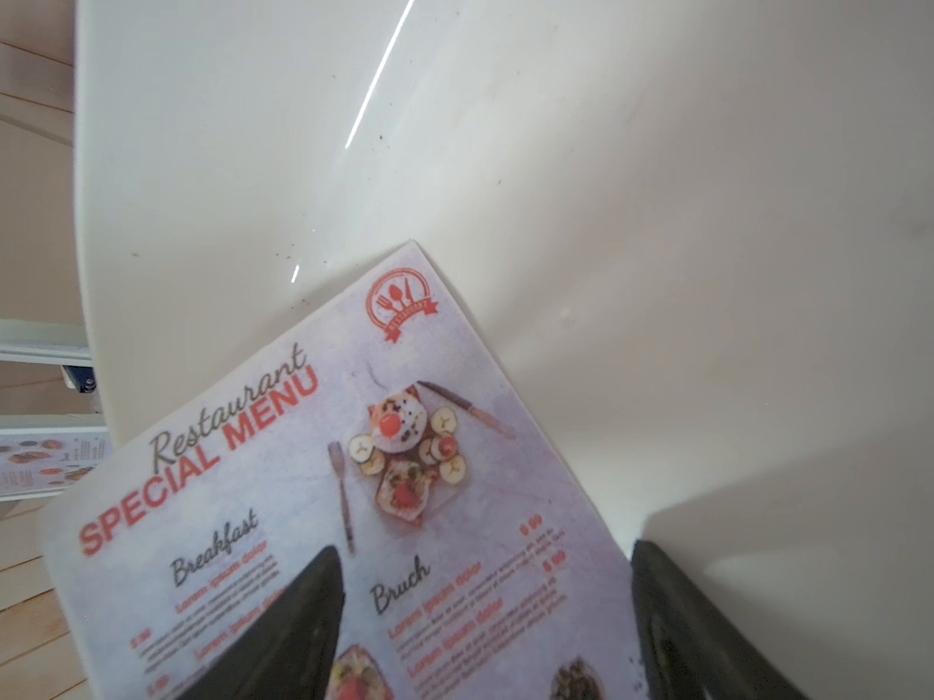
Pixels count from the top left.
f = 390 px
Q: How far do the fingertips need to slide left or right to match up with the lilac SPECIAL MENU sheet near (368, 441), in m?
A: 0.04m to the left
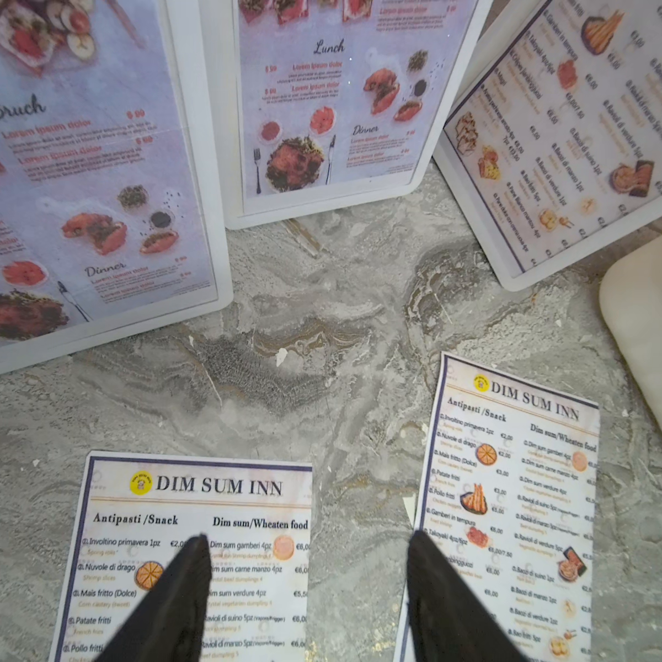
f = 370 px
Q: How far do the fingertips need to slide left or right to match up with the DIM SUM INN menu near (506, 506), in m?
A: 0.14m to the right
